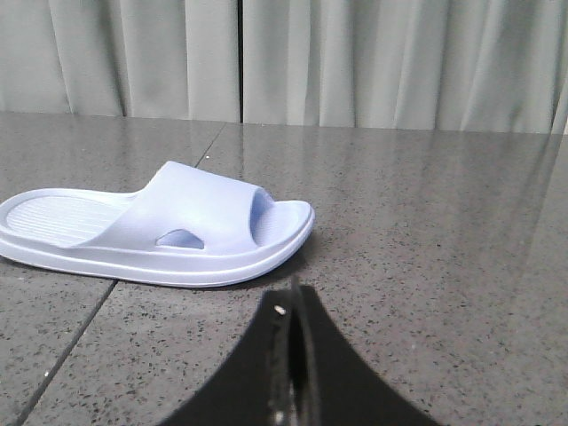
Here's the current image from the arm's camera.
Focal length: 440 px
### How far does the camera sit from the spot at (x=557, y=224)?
I'd estimate 40.2 cm.

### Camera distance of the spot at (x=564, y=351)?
It's roughly 24.7 cm from the lens.

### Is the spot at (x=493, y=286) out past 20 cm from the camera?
yep

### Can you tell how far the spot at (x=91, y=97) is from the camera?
Estimated at 73.2 cm.

